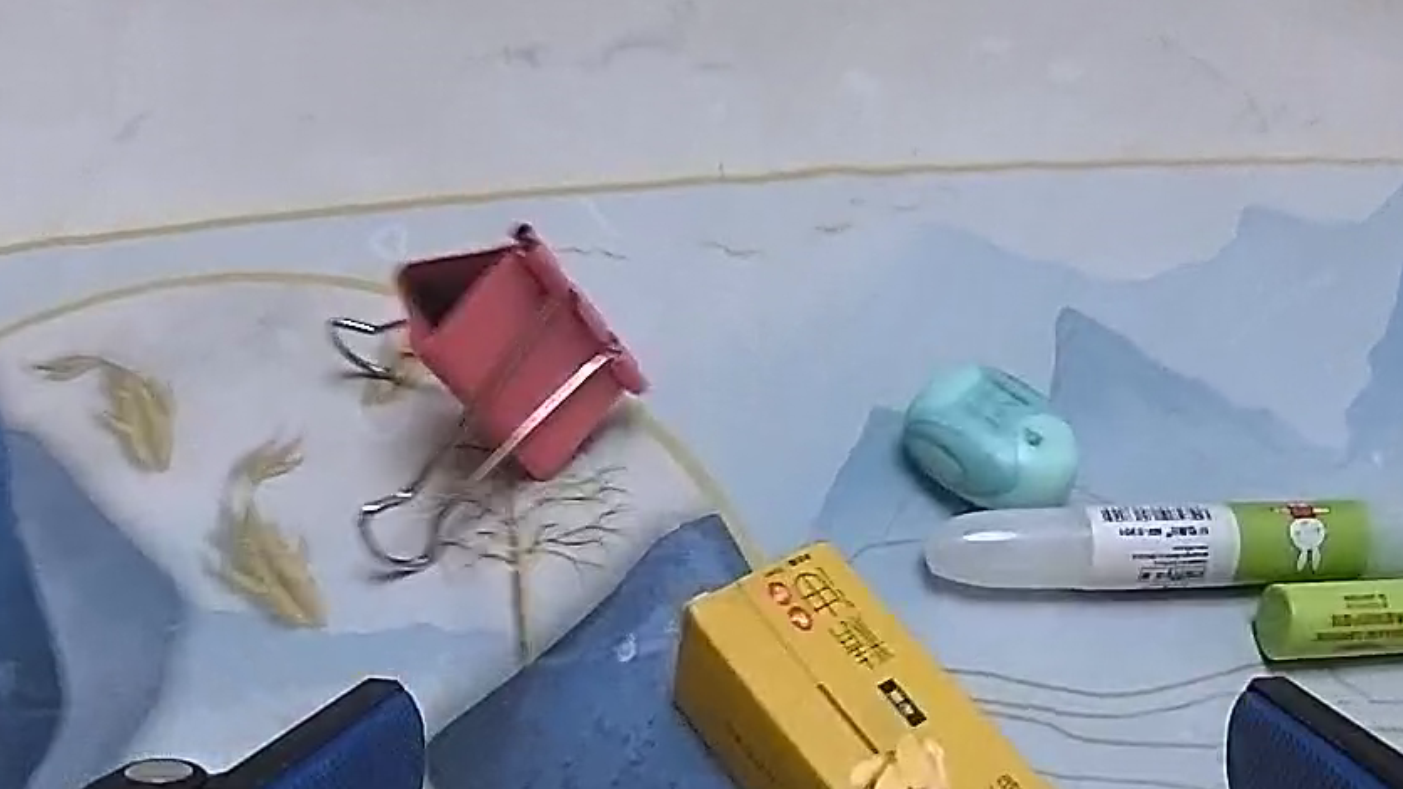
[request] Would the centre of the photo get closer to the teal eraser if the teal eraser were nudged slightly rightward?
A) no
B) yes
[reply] A
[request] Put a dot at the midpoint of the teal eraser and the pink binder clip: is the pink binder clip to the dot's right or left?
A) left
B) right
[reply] A
